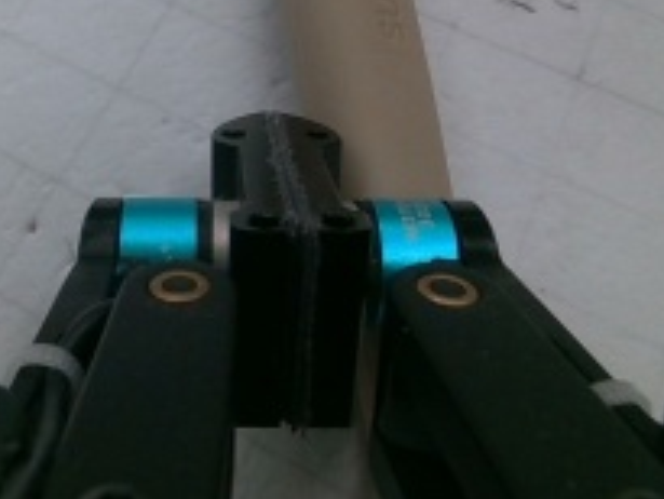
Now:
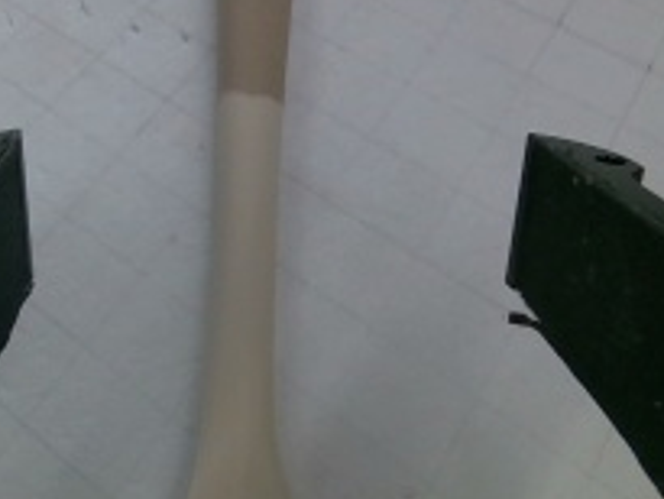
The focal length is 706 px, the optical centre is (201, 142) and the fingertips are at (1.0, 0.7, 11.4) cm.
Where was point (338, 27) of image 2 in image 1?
[520, 242]
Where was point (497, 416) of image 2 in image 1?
out of view
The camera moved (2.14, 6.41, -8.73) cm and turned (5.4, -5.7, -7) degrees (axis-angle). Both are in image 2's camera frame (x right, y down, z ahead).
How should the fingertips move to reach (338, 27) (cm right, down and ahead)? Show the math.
Same point in image 1: (520, 242)
Lens distortion: small
Without the rotation = (520, 242) rotated by (-5.4, 5.7, 7) degrees = (597, 364)
Disparity in y = 364 − 27 = 337 px
Pixels from centre = 364 − 142 = 222 px
Depth = (focal length × move down − pixels from centre × move ahead) ÷ disparity = (706 × 6.41 − 222 × (-8.73)) ÷ 337 = (4525.46 − (-1938.06)) ÷ 337 = 6463.52 ÷ 337 = 19.2 cm
Right of the camera = (x − centre x) × depth ÷ focal length = (338 − 201) × 19.2 ÷ 706 = 3.7 cm
Down from the camera = (y − centre y) × depth ÷ focal length = (27 − 142) × 19.2 ÷ 706 = -3.1 cm
From the fingertips = (right, down, depth) − fingertips = (3.7, -3.1, 19.2) − (1.0, 0.7, 11.4) = (2.7, -3.8, 7.8) cm
Between the fingers? no
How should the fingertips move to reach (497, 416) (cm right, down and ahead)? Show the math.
Same point in image 1: out of view, so can't triangulate
Depth ≈ 14.0 cm
Right of the camera = (x − centre x) × depth ÷ focal length = (497 − 201) × 14.0 ÷ 706 = 5.9 cm
Down from the camera = (y − centre y) × depth ÷ focal length = (416 − 142) × 14.0 ÷ 706 = 5.4 cm
From the fingertips = (right, down, depth) − fingertips = (5.9, 5.4, 14.0) − (1.0, 0.7, 11.4) = (4.9, 4.7, 2.6) cm
Between the fingers? no
